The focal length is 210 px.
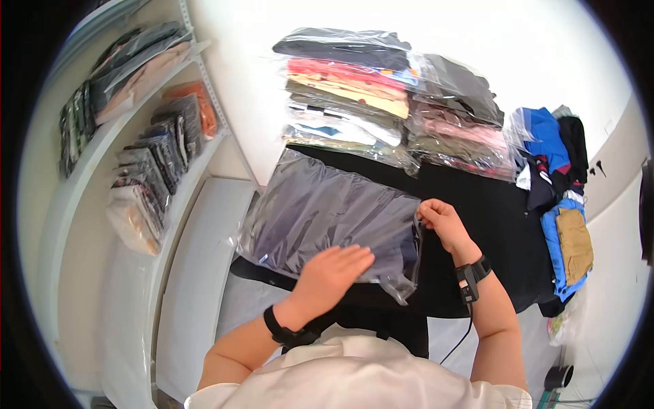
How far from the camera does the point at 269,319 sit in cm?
29.3

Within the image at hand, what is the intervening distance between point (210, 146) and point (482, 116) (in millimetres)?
955

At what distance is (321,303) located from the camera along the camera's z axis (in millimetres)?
296

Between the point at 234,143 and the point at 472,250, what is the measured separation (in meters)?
1.14

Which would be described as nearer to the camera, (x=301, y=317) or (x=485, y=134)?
(x=301, y=317)

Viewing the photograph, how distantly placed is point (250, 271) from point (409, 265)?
312 mm

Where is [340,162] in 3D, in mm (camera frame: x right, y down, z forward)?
(7, -142, 584)

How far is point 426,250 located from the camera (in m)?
0.51

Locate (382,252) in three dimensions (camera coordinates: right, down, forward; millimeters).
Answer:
(76, 69, 348)

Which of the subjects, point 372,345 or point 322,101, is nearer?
point 372,345

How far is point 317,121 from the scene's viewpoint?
47.4cm

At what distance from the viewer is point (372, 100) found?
0.41 metres

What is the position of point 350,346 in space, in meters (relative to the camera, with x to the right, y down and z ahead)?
(0.021, 0.233, 0.312)

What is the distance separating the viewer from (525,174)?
519 millimetres

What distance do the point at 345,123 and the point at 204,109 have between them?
2.040 feet

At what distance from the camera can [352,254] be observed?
0.34 m

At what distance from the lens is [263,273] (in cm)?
38.3

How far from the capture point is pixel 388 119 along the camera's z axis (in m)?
0.46

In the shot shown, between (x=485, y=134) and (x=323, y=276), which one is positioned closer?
(x=323, y=276)

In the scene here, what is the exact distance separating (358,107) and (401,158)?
0.573ft

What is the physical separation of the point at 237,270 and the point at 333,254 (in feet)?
0.74
